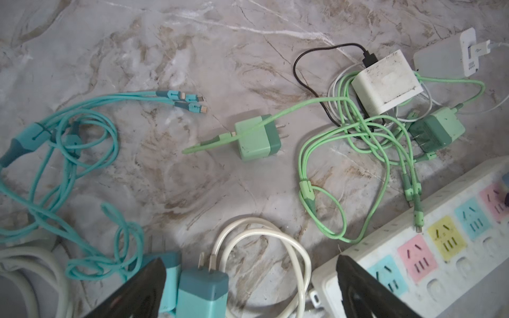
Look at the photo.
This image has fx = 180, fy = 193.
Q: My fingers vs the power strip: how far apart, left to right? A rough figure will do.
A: Right: 21 cm.
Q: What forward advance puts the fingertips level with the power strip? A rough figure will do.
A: 7 cm.
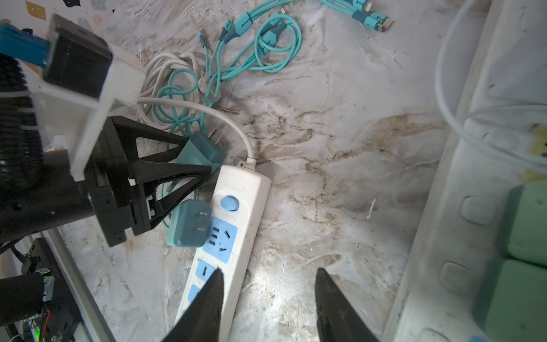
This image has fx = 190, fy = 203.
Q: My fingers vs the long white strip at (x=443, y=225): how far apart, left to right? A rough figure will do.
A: Right: 11 cm.
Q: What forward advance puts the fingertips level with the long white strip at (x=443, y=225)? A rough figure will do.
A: 4 cm.
